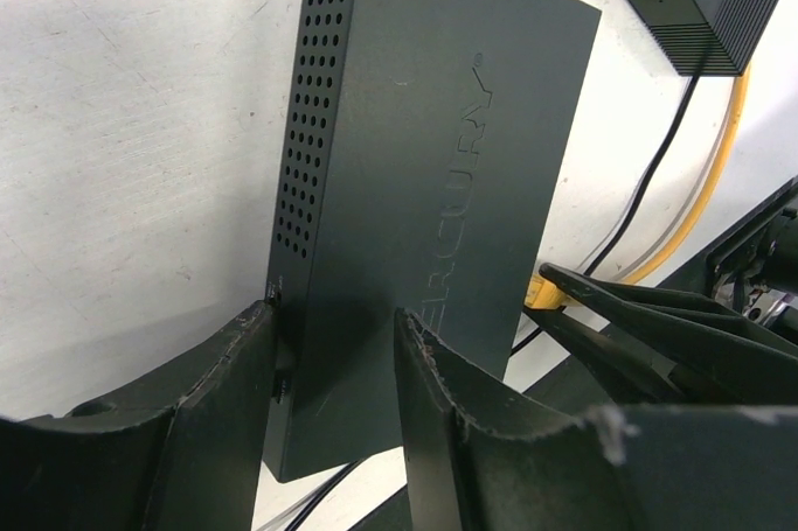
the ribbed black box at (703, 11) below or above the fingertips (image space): above
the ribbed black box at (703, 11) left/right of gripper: right
